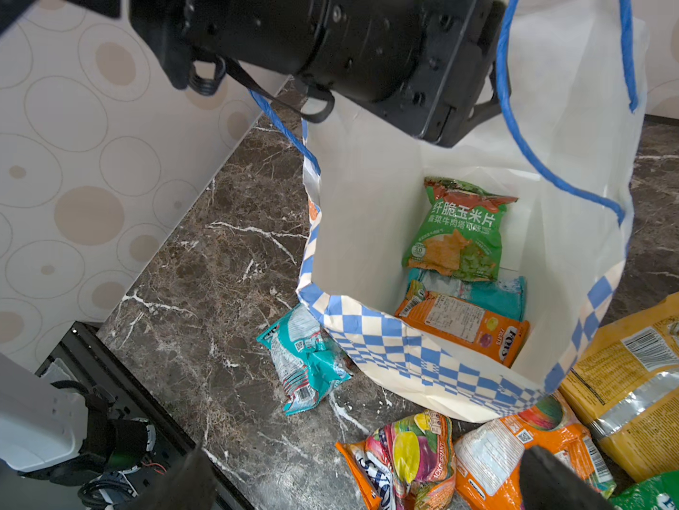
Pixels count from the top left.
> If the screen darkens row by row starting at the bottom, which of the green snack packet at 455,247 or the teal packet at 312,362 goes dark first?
The teal packet
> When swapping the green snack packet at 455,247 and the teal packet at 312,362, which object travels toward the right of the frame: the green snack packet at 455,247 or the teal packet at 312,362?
The teal packet
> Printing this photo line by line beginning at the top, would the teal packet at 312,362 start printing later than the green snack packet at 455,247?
Yes
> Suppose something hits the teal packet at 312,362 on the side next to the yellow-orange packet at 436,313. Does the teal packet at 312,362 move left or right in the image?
Left
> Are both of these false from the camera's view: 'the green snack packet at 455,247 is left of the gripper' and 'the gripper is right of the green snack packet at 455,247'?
Yes
